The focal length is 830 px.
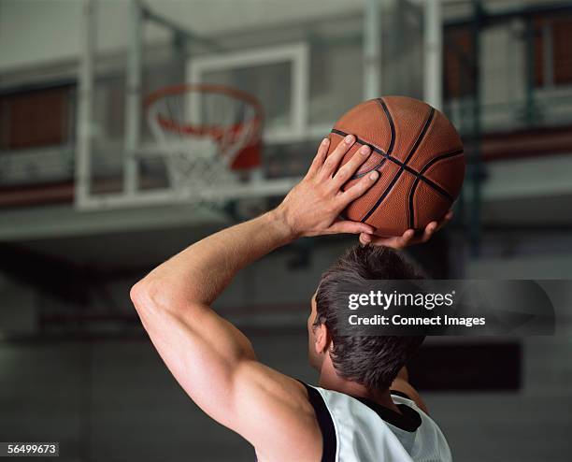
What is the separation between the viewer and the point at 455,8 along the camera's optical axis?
5.46m

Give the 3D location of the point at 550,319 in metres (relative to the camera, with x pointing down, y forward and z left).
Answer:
(0.20, 1.86, -0.60)

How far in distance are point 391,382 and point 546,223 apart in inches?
198

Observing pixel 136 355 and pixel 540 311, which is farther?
pixel 136 355

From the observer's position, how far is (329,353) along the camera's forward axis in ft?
4.60

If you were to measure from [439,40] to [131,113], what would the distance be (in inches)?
75.5

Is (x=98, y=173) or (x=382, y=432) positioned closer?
(x=382, y=432)

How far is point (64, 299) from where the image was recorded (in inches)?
315

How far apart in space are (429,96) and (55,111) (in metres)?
4.47

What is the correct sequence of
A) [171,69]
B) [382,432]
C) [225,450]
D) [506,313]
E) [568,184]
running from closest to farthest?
[382,432], [506,313], [568,184], [171,69], [225,450]

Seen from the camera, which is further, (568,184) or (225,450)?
(225,450)

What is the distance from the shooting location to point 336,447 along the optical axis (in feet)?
4.11

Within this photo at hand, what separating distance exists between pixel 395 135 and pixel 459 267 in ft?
15.7

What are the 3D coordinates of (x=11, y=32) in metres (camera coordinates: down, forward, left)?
(-1.80, 7.48, 2.49)

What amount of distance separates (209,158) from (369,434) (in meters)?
3.35

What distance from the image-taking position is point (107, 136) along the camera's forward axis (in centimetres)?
562

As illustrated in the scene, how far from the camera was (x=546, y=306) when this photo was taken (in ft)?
5.86

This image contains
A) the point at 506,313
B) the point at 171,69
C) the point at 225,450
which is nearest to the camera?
the point at 506,313

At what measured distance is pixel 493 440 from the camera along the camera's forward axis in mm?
6461

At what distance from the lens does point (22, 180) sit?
6.86 metres

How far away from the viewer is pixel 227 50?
5.94 metres

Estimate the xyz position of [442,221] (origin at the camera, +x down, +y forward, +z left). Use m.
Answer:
(-0.02, 1.72, -0.33)

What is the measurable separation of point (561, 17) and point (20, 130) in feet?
16.0
